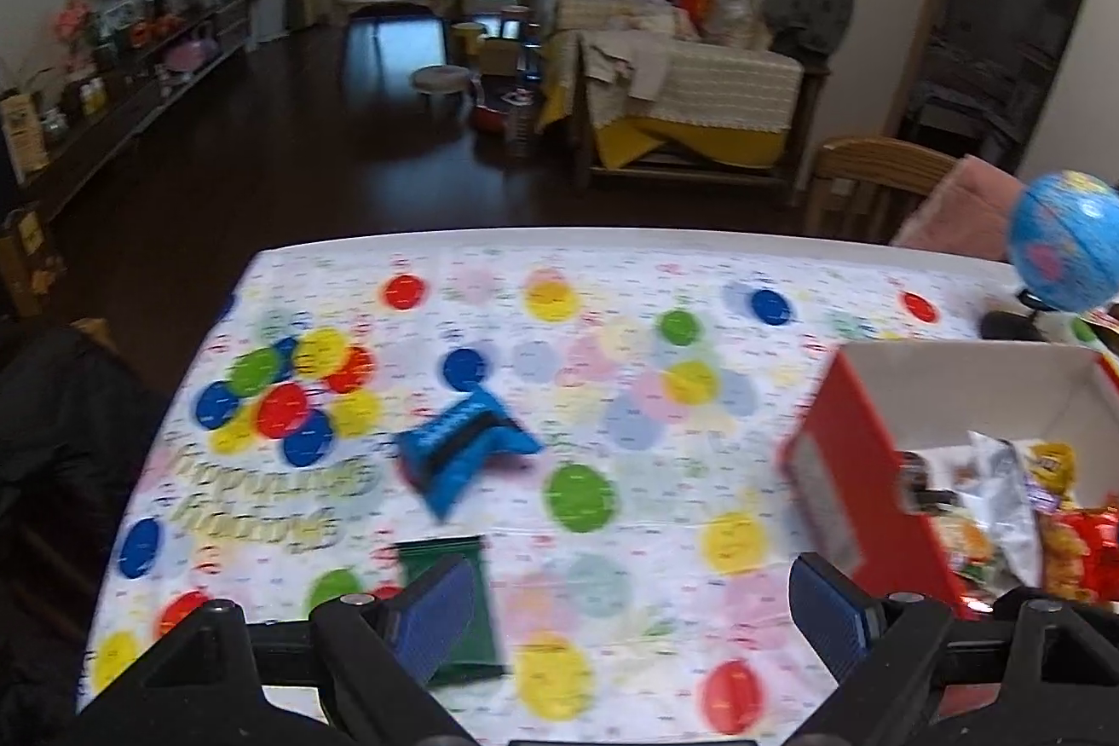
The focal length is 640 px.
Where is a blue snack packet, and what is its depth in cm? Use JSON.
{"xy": [442, 453], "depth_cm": 36.4}
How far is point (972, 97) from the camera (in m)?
2.906
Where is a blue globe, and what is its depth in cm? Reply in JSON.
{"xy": [1072, 234], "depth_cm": 44.6}
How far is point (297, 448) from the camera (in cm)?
38.5
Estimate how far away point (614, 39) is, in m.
1.682
